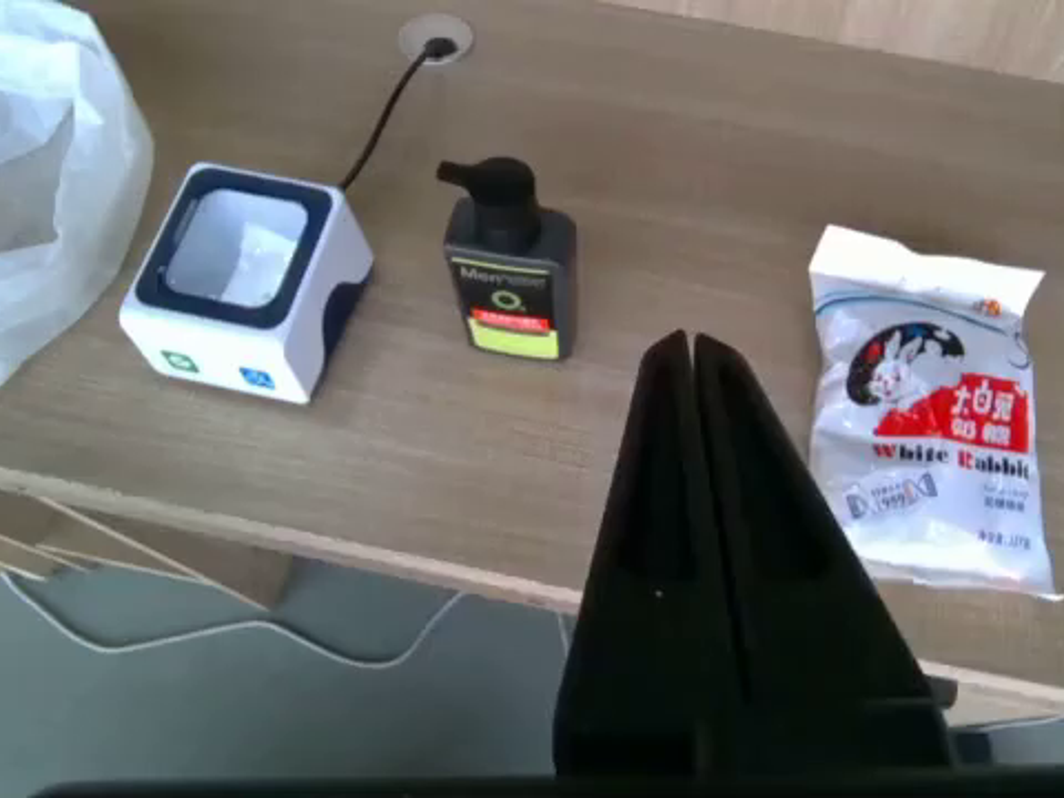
Real-world size, the black pump bottle vs the candy bag near (929,411): the larger one is the candy bag.
Sliding the black pump bottle over to the candy bag near (929,411) would move it in the image in this vertical direction: down.
The black pump bottle, compared to the candy bag near (929,411), appears on the left side in the image.
